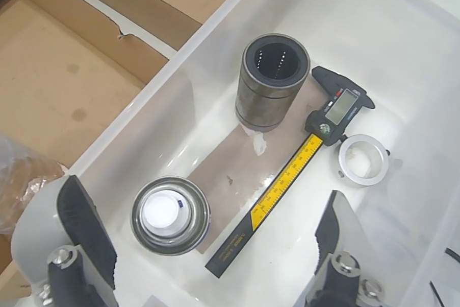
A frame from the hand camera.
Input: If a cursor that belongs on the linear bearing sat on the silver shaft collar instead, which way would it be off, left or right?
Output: right
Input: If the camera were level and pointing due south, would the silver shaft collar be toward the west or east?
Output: west
